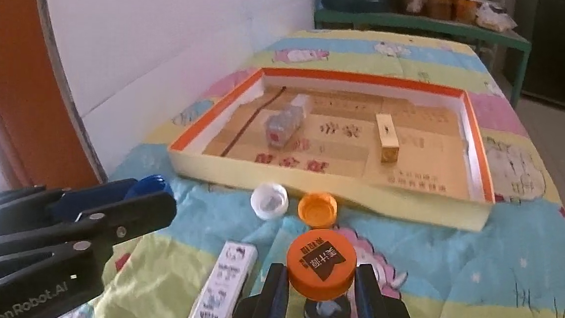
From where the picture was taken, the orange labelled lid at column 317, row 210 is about 245 millimeters away.
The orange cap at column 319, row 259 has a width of 28 millimeters.
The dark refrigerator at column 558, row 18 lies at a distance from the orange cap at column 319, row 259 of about 2223 millimeters.
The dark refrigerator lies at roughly 1277 millimeters from the camera.
